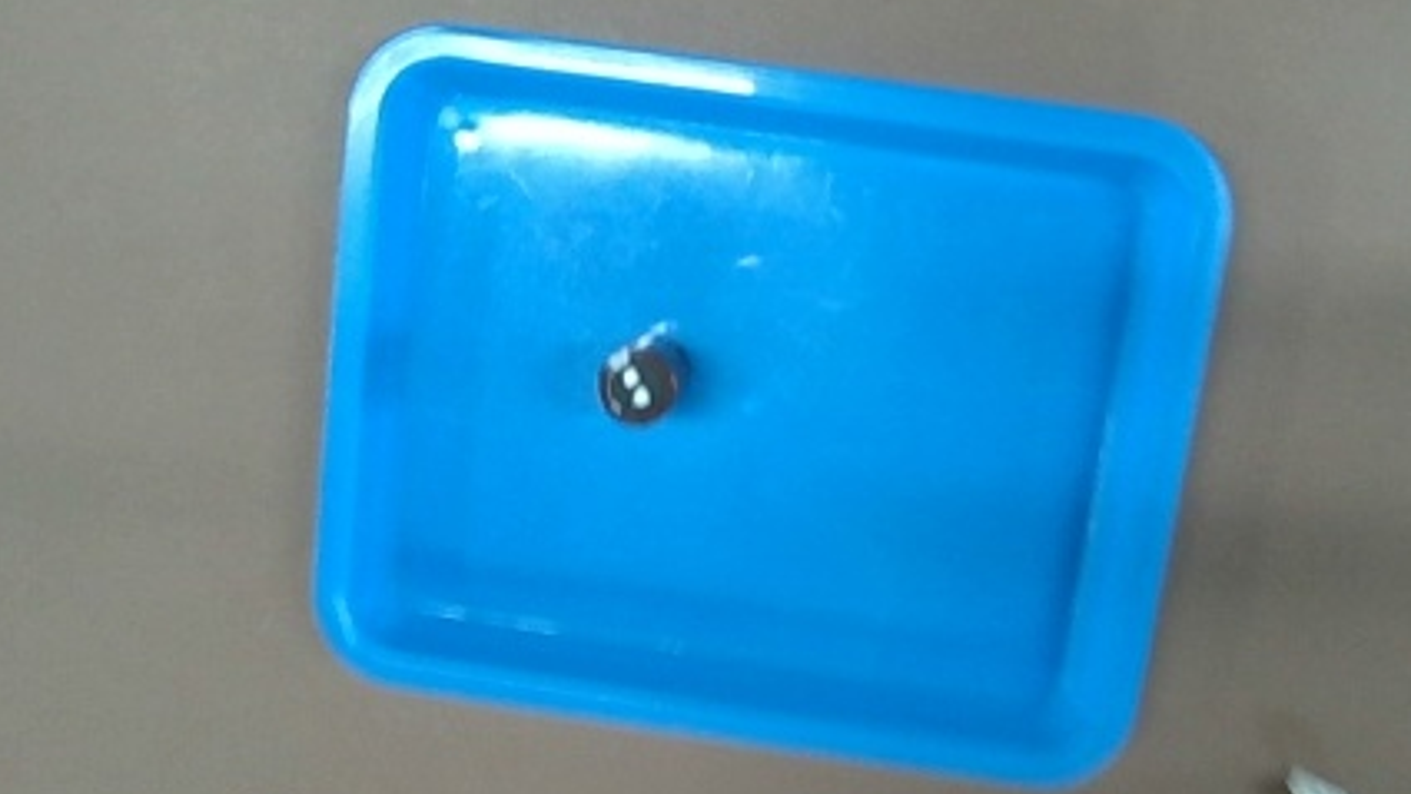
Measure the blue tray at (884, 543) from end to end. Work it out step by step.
Actual size ≈ 33.3 cm
Opposite edges: (334, 338), (1178, 464)
Size in the image = sqrt((1178 - 334)^2 + (464 - 338)^2) = 853 px
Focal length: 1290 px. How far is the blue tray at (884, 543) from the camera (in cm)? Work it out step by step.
Distance = focal length * actual size / size in the image = 1290 * 33.3 / 853 = 50.4 cm
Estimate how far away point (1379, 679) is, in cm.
53.0
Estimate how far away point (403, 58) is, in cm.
48.3
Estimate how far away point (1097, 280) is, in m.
0.510
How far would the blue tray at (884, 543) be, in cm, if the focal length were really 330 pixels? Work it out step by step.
Distance = focal length * actual size / size in the image = 330 * 33.3 / 853 = 12.9 cm
